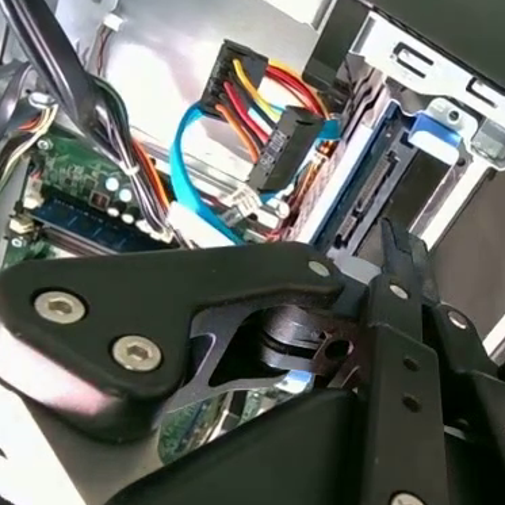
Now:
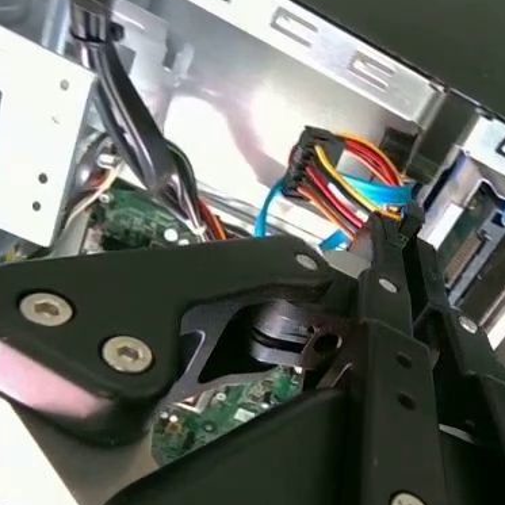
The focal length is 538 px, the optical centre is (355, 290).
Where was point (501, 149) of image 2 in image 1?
[397, 56]
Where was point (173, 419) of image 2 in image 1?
hidden
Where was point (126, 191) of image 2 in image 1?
[66, 139]
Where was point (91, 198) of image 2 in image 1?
[28, 142]
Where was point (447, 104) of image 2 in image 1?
[339, 6]
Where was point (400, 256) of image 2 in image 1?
moved
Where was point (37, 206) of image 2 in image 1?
out of view
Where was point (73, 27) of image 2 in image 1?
out of view
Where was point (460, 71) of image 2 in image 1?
out of view
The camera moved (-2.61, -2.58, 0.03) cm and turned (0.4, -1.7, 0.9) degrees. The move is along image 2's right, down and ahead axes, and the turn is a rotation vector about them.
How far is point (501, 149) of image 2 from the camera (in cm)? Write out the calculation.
In image 1: (397, 56)
Lens distortion: small
Corrected for the turn = (397, 56) rotated by (-0.4, 1.7, -0.9) degrees = (409, 59)
Disparity in x = 409 - 501 = -92 px
Pixels from centre = 409 - 355 = 54 px
Depth = (focal length · move right - pixels from centre · move ahead) / disparity = (538 · (-2.61) - 54 · 0.03) / (-92) = (-1404.18 - 1.62) / (-92) = -1405.8 / (-92) = 15.3 cm
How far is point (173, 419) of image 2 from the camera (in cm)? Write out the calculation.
In image 1: hidden, so can't triangulate
Estimated depth ≈ 41.0 cm
